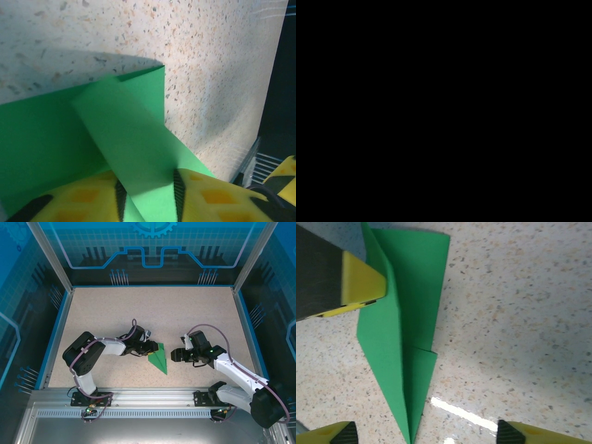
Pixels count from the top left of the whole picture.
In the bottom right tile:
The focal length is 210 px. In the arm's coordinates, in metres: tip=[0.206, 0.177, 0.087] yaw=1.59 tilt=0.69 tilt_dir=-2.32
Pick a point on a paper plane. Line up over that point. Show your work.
Paper plane: pixel (407, 324)
Going straight down, the gripper lands at: (481, 397)
Error right in the image ~ -0.065 m
Error up in the image ~ 0.061 m
Image right, in the arm's axes = (cos(yaw), sin(yaw)) = (cos(1.59), sin(1.59)) = (-0.019, 1.000)
Image up, in the arm's axes = (-sin(yaw), cos(yaw)) = (-1.000, -0.019)
Move = error right * image right + error up * image up = -0.065 * (-0.019, 1.000) + 0.061 * (-1.000, -0.019) = (-0.060, -0.066) m
Goal = tip + move = (0.206, 0.177) + (-0.060, -0.066) = (0.146, 0.111) m
Length of the move = sqrt((-0.060)**2 + (-0.066)**2) = 0.089 m
Lined up to begin with (within 0.02 m)? 0.089 >= 0.02, so no
